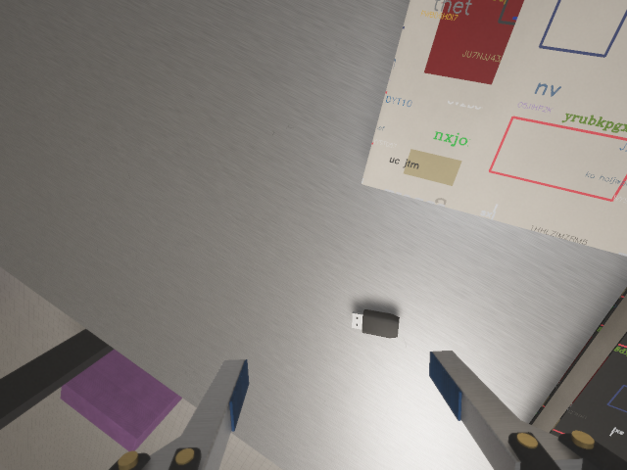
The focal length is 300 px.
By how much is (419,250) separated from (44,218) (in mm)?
407

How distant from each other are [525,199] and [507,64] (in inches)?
2.81

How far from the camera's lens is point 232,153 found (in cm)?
24.4

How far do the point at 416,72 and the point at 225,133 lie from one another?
0.15 metres

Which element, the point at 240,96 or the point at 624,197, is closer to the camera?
the point at 624,197

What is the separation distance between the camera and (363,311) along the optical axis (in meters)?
0.24

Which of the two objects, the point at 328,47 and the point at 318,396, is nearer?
the point at 328,47

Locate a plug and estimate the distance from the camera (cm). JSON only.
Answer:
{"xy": [376, 323], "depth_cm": 23.9}

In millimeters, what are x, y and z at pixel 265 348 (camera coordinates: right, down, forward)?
(-47, 111, 298)

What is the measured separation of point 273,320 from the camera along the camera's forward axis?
0.933ft

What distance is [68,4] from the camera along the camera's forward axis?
25.0 centimetres

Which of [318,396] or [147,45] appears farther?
[318,396]

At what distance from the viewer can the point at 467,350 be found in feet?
0.76

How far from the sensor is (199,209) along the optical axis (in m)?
0.27

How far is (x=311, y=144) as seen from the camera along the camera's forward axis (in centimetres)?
22.1

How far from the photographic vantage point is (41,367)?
0.94 metres

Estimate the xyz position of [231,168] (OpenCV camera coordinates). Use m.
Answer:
(-0.067, -0.054, 0.249)

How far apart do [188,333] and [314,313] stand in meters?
0.15
